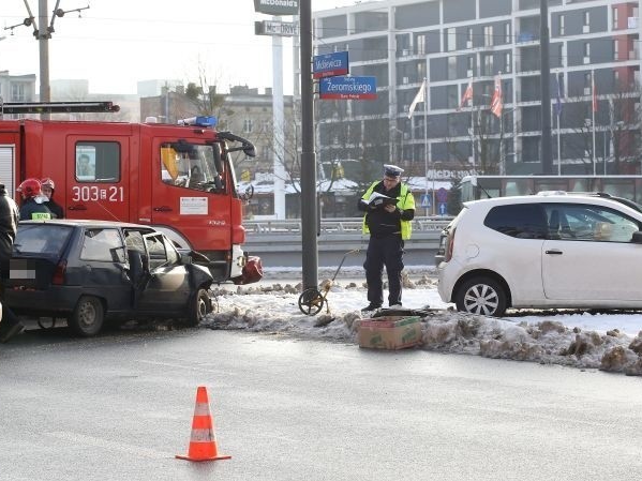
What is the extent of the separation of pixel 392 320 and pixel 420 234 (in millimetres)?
24141

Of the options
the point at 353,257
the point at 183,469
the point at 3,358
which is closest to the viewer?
the point at 183,469

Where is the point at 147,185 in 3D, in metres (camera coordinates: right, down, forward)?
(-2.69, -0.85, 21.52)

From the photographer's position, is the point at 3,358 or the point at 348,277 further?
the point at 348,277

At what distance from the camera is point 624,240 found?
1663 cm

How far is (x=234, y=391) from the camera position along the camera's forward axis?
11.5 meters

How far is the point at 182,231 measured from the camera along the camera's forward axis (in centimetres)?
2163

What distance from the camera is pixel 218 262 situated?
2187 centimetres

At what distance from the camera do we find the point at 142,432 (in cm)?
941

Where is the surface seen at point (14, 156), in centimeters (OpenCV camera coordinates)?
(-466, -127, 2111)

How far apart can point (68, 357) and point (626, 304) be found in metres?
6.68

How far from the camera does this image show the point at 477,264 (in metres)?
16.6

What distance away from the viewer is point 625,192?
5260cm

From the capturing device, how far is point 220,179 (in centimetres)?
2205

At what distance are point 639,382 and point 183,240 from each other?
10811 millimetres

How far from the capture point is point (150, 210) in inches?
846

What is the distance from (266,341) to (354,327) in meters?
1.01

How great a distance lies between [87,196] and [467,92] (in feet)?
188

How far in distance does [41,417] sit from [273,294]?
37.2 ft

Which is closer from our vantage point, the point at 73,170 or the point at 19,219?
the point at 19,219

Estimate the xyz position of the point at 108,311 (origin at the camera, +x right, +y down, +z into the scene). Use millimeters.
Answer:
(-2472, 824, 16168)

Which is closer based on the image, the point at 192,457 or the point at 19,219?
the point at 192,457

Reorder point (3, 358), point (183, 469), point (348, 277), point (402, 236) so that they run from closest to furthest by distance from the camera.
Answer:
point (183, 469) → point (3, 358) → point (402, 236) → point (348, 277)
